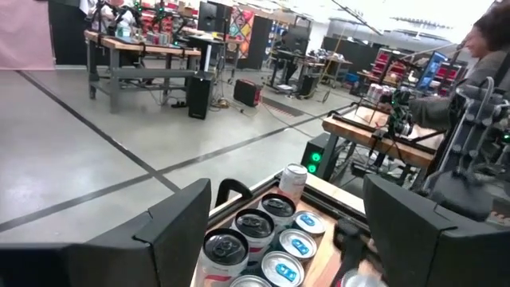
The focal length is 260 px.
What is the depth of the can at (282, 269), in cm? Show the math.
Physical size ≈ 5.3 cm
Edge pixels: (261, 269), (303, 269)
Apparent size = 303 - 261 = 42 px
Distance = focal length · physical size / apparent size = 260 · 5.3 / 42 = 32.8 cm
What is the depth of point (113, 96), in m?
3.25
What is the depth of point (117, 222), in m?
1.70
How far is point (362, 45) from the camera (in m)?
5.39
